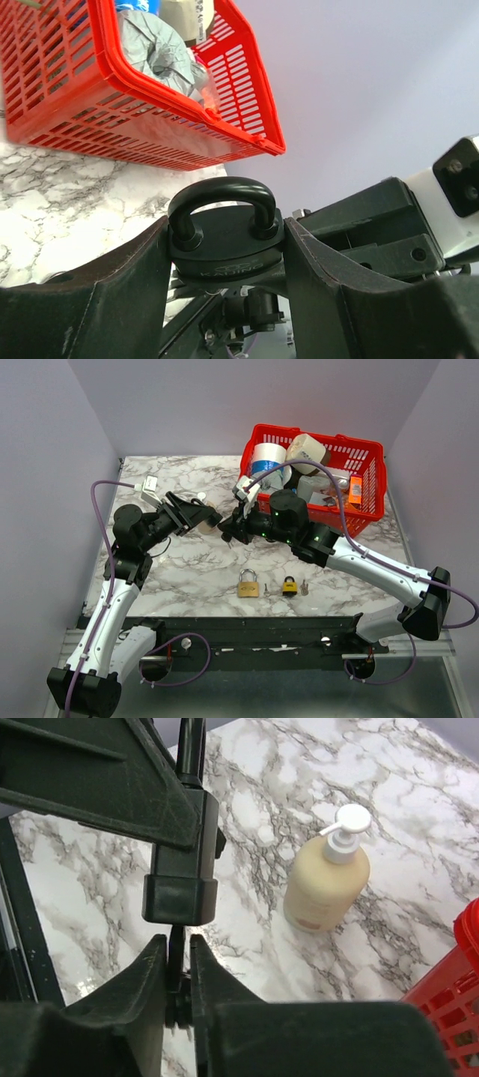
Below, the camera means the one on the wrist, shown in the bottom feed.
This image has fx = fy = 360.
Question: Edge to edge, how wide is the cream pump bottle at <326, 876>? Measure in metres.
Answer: About 0.074 metres

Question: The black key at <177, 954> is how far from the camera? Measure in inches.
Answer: About 5.3 inches

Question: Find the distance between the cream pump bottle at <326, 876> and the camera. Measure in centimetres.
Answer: About 35.8 centimetres

